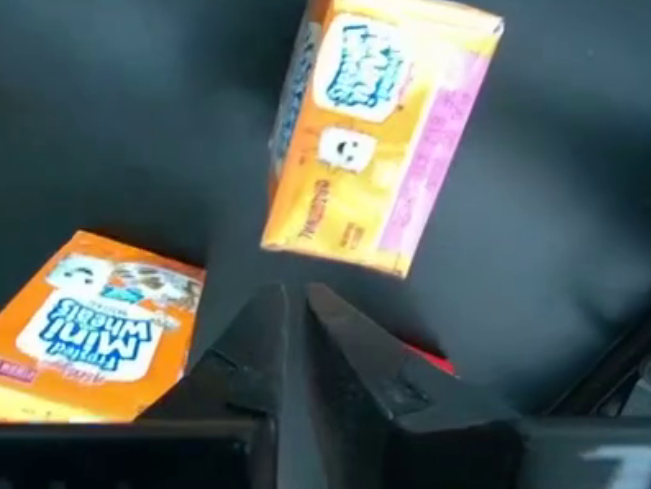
Distance from camera to the orange box at column 382, row 125 minus distance to the spot at pixel column 222, row 384: what is it?
Answer:
5.9 cm
Distance from camera to the spot at pixel column 71, row 41 minus distance to the spot at pixel column 138, row 402: what is it?
Answer:
4.4 cm
Distance from camera to the spot at pixel column 241, row 115 minus distance to the spot at pixel column 379, row 393: what is it?
Answer:
18.3 cm
Depth reading at the spot at pixel column 456, row 43?
Answer:
11.7 cm
If you stretched a string from the spot at pixel column 456, row 43 straight to the orange box at column 382, row 125, how long would it be?
Answer:
2.3 cm
Tell me if the spot at pixel column 356, row 123 is nearer to the camera than 7 cm. True or false?
Answer:
false
Determine the distance from the spot at pixel column 71, row 41 to the spot at pixel column 379, row 393.
Answer:
23.4 cm
Please compute the straight-line distance between the spot at pixel column 241, row 115 and the spot at pixel column 222, row 384.
Answer:
20.2 cm
